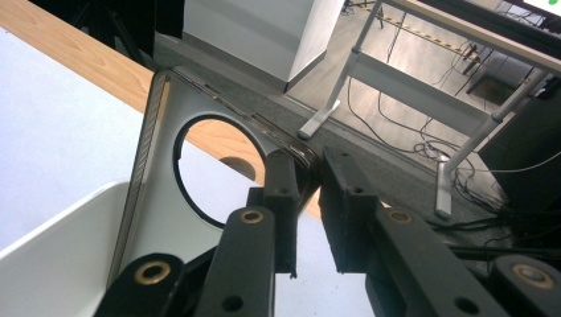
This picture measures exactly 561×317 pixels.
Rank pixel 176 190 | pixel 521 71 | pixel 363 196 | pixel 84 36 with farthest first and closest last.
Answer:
pixel 521 71, pixel 84 36, pixel 176 190, pixel 363 196

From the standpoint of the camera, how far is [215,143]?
36.1 cm

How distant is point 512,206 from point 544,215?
0.129 meters

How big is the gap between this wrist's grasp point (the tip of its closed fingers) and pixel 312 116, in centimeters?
151.4

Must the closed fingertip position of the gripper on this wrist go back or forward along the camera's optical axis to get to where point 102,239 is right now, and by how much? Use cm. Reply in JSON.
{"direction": "forward", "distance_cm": 5.0}

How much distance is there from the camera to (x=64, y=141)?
27.5 centimetres

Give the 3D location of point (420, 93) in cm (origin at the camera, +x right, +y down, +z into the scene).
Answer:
(71.3, -33.1, 145.8)

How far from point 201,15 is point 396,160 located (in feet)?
4.651

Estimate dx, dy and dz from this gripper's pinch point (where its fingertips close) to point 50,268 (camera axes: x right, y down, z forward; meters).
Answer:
(-0.120, 0.048, 0.027)

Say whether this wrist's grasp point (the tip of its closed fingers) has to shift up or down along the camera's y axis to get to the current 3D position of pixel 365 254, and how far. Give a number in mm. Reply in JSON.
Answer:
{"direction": "down", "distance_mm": 20}

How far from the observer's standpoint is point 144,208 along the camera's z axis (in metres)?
0.161

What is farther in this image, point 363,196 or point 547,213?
point 547,213

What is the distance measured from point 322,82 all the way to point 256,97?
592 millimetres

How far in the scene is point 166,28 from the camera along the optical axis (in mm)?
1810

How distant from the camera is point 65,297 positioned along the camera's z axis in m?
0.161

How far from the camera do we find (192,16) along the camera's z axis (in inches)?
68.87

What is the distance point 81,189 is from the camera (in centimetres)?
24.6

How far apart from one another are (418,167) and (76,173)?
1.651 meters

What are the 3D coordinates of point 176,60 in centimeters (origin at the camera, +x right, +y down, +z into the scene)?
(-60.4, -57.4, 167.7)

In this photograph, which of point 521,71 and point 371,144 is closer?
point 371,144

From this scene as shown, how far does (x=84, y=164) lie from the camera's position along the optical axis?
263 mm

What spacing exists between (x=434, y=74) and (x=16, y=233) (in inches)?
125.94

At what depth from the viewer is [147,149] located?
139mm

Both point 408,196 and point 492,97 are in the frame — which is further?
point 492,97

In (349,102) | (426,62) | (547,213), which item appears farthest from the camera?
(426,62)

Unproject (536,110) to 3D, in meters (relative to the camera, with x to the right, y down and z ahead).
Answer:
(1.236, -0.230, 1.376)

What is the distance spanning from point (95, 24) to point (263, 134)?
5.338ft
